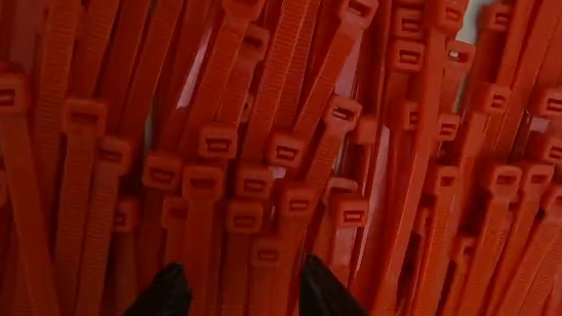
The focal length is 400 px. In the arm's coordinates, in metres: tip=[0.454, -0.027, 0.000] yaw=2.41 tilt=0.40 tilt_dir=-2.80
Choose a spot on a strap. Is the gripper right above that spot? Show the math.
Strap: pixel (2, 94)
Spot straight below the gripper: (237, 263)
Gap right in the picture: about -0.051 m
Gap up in the picture: about 0.044 m
Picture right, in the arm's axes = (cos(yaw), sin(yaw)) = (cos(2.41), sin(2.41)) = (-0.744, 0.668)
Picture up, in the arm's axes = (-sin(yaw), cos(yaw)) = (-0.668, -0.744)
Move = gap right * picture right + gap up * picture up = -0.051 * (-0.744, 0.668) + 0.044 * (-0.668, -0.744) = (0.009, -0.067) m
Target = tip + move = (0.454, -0.027) + (0.009, -0.067) = (0.463, -0.094) m
Length of the move = sqrt(0.009^2 + (-0.067)^2) = 0.068 m
Lined up (within 0.02 m)? 0.068 >= 0.02, so no
